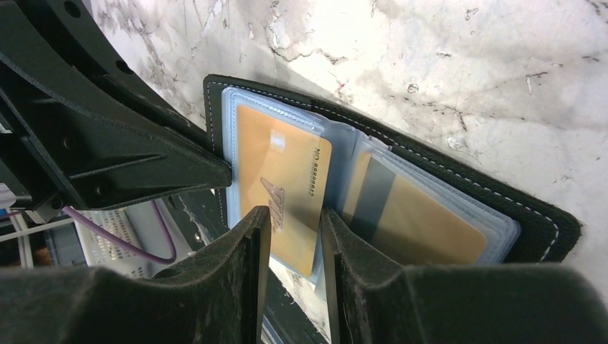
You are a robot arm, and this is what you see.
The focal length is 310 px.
The camera's distance to the spot at pixel (77, 119) comes out to 14.9 cm.
The camera's distance to the spot at pixel (34, 231) comes out to 206.2 cm.
The camera's distance to the spot at pixel (252, 44) comes out to 17.3 cm.
The camera's distance to the spot at pixel (125, 211) comes out to 80.1 cm.
The camera's distance to the spot at pixel (376, 135) comes out to 11.8 cm.
The camera's distance to the spot at pixel (292, 58) comes out to 15.0 cm.
